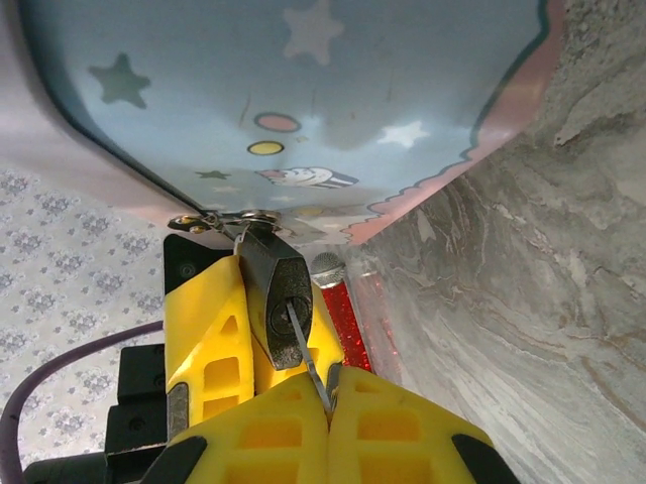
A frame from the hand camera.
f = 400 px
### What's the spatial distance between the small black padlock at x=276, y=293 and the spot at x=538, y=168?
7.8 centimetres

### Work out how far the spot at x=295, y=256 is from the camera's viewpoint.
10.2 centimetres

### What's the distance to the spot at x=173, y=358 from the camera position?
11.6 centimetres

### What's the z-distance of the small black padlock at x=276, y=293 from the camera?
10.4 centimetres

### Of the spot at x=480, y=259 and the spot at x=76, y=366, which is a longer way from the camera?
The spot at x=76, y=366

